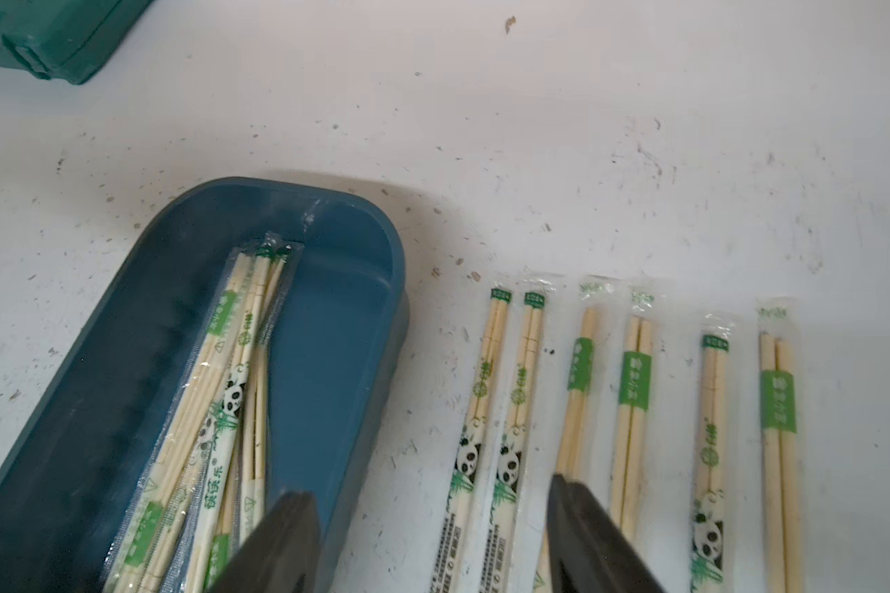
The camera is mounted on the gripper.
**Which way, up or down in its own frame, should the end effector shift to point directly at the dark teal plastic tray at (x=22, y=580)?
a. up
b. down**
b.

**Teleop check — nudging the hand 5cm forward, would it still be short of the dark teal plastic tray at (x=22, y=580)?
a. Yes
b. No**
a.

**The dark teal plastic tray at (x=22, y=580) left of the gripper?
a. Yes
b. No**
a.

